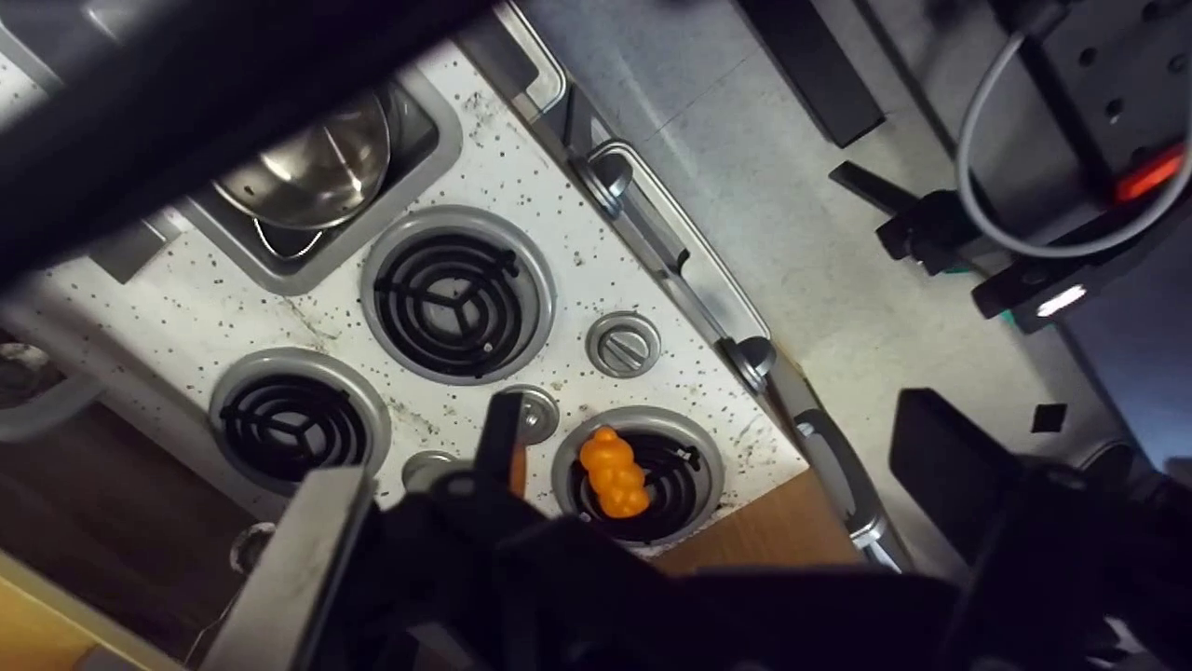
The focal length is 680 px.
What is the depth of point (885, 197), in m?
0.43
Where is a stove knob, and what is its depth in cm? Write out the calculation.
Pixel: (622, 336)
Opposite edges: (588, 345), (659, 345)
Span in the image = 659 − 588 = 71 px
Actual span ≈ 5.2 cm
Distance = focal length × actual span / span in the image = 680 × 5.2 / 71 = 49.8 cm
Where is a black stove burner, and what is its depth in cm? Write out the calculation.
Pixel: (449, 306)
Opposite edges: (440, 236), (458, 375)
Span in the image = √((458 − 440)² + (375 − 236)²) = 140 px
Actual span ≈ 10.4 cm
Distance = focal length × actual span / span in the image = 680 × 10.4 / 140 = 50.5 cm
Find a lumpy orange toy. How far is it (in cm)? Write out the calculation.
Pixel: (606, 453)
Opposite edges: (596, 430), (633, 516)
Span in the image = √((633 − 596)² + (516 − 430)²) = 94 px
Actual span ≈ 7.2 cm
Distance = focal length × actual span / span in the image = 680 × 7.2 / 94 = 52.1 cm
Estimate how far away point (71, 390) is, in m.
0.48
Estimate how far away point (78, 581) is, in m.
0.45
